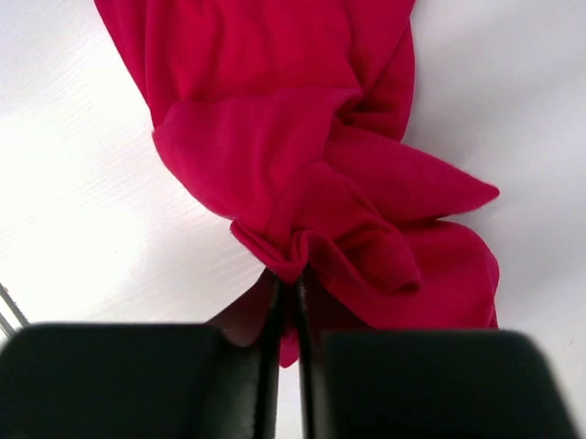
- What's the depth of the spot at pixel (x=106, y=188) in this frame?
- approximately 25.1 cm
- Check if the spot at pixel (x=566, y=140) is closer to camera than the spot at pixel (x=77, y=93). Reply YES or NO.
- YES
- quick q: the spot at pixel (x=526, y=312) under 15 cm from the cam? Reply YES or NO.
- NO
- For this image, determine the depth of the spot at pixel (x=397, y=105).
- approximately 20.0 cm
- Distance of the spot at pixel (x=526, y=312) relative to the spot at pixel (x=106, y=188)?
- approximately 29.5 cm
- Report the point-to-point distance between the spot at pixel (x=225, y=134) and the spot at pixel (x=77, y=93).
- approximately 12.8 cm
